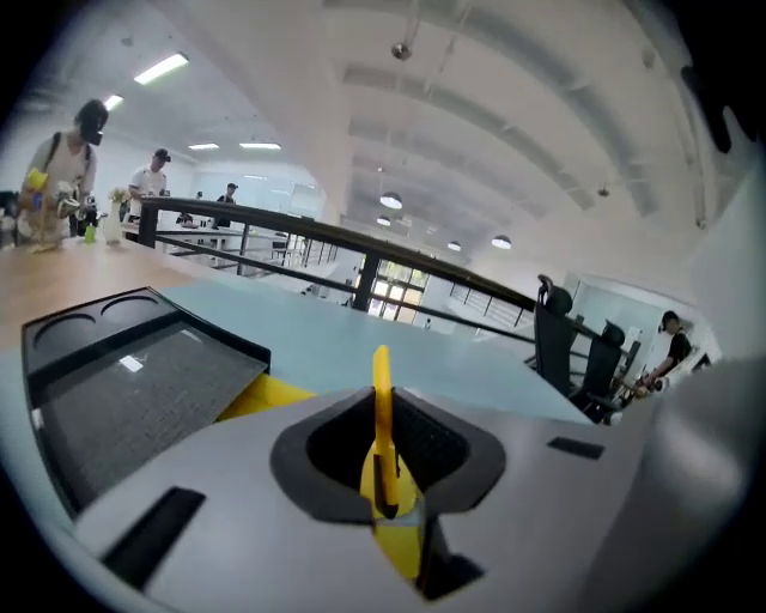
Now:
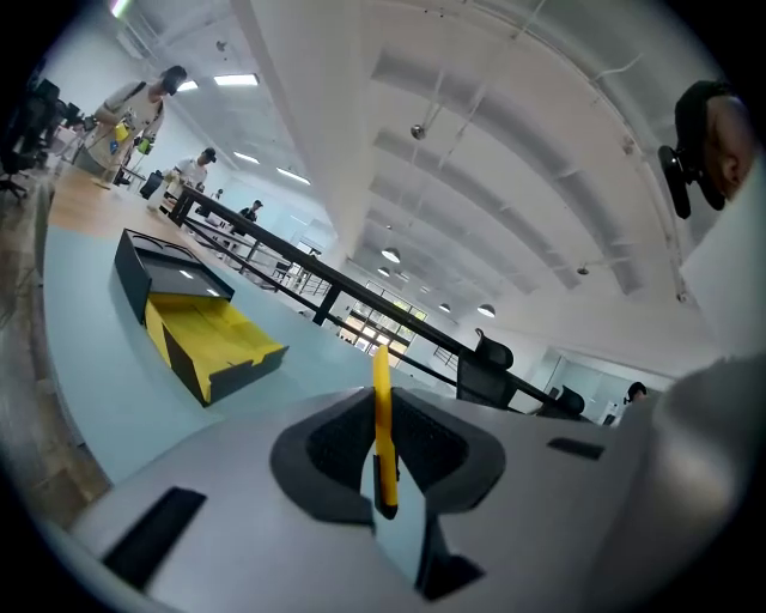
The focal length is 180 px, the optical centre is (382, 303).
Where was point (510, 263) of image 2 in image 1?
[521, 188]
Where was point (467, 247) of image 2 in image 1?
[471, 176]
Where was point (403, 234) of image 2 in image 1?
[398, 174]
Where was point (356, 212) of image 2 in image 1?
[339, 164]
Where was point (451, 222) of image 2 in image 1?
[450, 151]
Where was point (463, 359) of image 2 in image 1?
[540, 314]
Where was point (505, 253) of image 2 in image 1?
[515, 177]
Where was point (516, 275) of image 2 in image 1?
[528, 201]
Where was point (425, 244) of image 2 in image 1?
[424, 182]
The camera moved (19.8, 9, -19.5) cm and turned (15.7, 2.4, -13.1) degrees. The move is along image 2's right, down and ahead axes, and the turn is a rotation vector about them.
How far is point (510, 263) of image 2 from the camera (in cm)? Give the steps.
Same point in image 1: (521, 188)
Lens distortion: too large to triangulate
Estimated depth: about 379.4 cm
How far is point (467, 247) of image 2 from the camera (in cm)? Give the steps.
Same point in image 1: (471, 176)
Lens distortion: too large to triangulate
Estimated depth: about 421.3 cm
